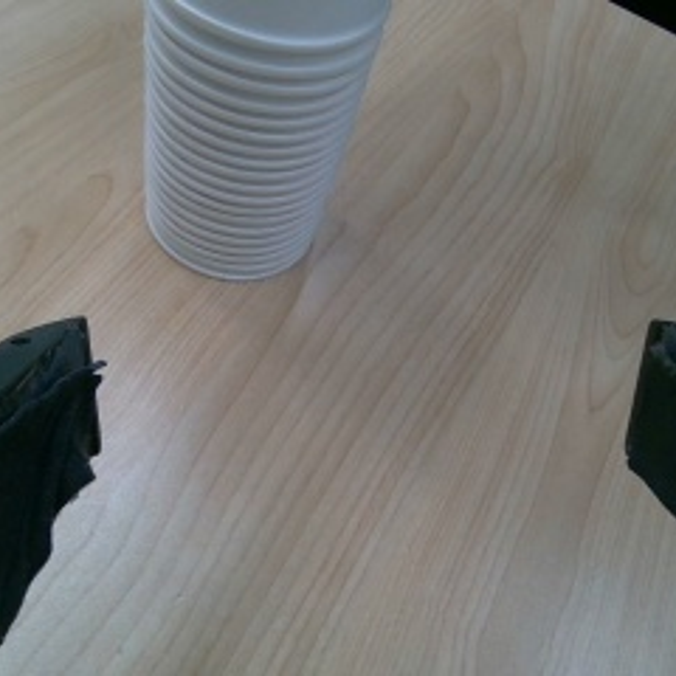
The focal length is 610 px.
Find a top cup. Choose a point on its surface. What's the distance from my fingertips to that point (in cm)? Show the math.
Where the fingertips would meet: pixel (356, 372), depth ≈ 11.2 cm
Top cup: pixel (294, 26), depth ≈ 15.6 cm
Ahead = object depth - fingertip depth = 15.6 - 11.2 = 4.4 cm
Right of the fingertips ≈ -1.2 cm
Down from the fingertips ≈ -8.6 cm
Distance = √(ahead² + right² + down²) = √(4.4² + (-1.2)² + (-8.6)²) = 9.7 cm
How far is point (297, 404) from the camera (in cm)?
21.8
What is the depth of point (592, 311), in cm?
27.2
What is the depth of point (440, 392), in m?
0.233
